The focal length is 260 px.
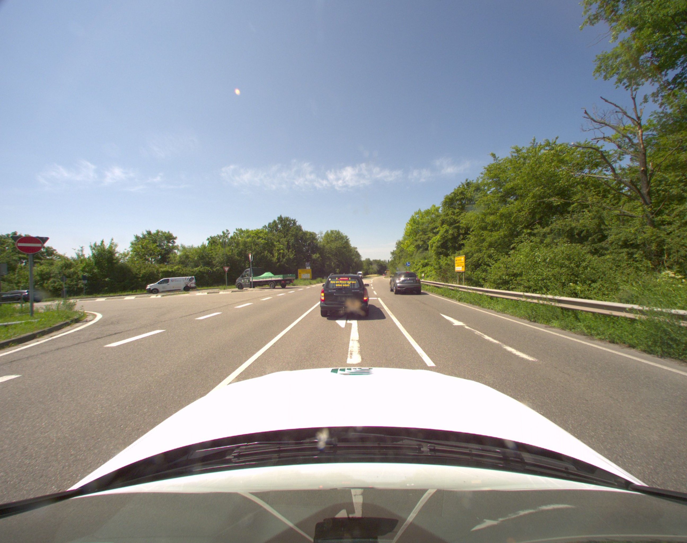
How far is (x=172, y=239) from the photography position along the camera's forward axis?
45773 millimetres

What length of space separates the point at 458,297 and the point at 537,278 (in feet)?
11.4

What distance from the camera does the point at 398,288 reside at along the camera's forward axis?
53.0 feet

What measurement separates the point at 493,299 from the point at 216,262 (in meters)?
41.3

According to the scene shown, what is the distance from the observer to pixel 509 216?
44.9 ft

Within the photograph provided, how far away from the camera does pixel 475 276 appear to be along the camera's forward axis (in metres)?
17.1

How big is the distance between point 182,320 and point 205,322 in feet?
3.31

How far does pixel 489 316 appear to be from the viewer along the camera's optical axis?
8500 millimetres

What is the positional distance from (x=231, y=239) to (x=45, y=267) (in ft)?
80.3

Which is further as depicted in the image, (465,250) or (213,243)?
(213,243)

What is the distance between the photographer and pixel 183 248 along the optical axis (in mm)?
42621

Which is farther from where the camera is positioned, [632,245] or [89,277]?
[89,277]

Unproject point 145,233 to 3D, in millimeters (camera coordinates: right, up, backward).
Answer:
(-34953, 6179, -44226)

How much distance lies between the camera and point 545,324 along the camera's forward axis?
7.13m

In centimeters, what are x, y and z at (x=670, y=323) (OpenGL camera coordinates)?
(537, -87, -428)

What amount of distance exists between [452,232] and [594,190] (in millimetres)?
14364

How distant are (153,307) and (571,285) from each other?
678 inches

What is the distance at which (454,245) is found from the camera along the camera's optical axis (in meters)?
25.9

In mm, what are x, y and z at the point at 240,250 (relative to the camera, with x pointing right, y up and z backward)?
(-19100, 3339, -45644)

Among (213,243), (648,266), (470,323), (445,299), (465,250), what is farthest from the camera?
(213,243)

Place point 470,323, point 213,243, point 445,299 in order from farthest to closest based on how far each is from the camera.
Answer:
1. point 213,243
2. point 445,299
3. point 470,323

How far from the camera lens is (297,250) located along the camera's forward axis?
196ft

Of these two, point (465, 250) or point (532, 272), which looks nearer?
point (532, 272)
